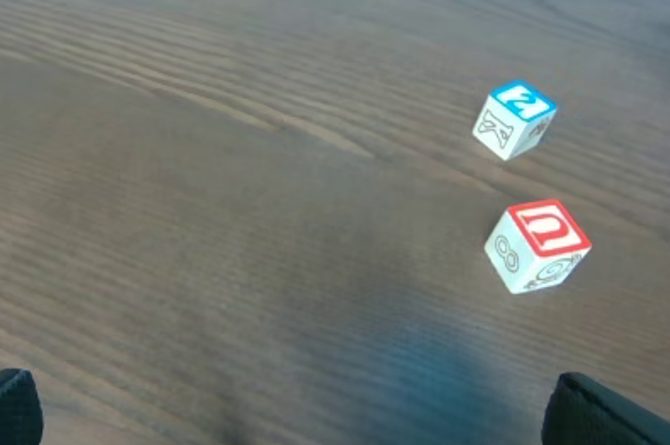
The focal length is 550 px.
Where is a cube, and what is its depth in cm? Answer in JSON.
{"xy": [519, 111], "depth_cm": 30.7}
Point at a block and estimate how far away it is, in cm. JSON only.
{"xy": [539, 242], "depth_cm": 24.6}
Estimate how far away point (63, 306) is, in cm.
23.7
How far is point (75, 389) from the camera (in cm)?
21.4
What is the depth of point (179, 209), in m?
0.278
